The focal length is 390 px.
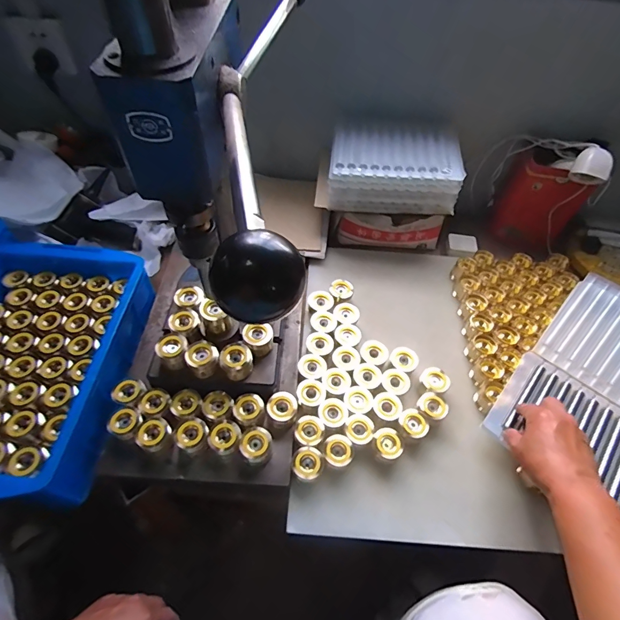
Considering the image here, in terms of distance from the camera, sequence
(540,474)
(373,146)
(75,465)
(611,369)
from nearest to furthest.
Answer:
(540,474) < (75,465) < (611,369) < (373,146)

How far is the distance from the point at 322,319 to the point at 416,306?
7.38 inches

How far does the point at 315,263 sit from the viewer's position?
2.437 ft

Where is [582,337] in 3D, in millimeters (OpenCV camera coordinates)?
(419, 42, 593)

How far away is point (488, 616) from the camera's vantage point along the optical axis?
391mm

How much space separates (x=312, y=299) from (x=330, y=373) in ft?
0.469

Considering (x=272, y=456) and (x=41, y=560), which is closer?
(x=272, y=456)

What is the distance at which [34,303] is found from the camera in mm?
576

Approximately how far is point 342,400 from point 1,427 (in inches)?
16.68

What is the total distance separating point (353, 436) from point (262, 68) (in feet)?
1.894

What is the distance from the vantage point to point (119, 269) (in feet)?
1.988

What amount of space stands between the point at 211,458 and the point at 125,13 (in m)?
0.463

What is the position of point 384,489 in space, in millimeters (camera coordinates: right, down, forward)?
(101, 242, 520)

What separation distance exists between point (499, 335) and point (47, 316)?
70.2cm

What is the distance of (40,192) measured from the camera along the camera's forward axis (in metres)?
0.680

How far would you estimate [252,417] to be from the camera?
517 mm

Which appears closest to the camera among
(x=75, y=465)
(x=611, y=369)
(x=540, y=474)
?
(x=540, y=474)

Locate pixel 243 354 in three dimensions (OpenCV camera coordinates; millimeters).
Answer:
(-89, 60, 514)

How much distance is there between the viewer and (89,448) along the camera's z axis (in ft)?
1.622

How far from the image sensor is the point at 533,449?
1.409 ft

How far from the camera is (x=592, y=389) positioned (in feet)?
1.868

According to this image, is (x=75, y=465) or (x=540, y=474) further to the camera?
(x=75, y=465)

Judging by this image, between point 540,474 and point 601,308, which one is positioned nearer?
point 540,474
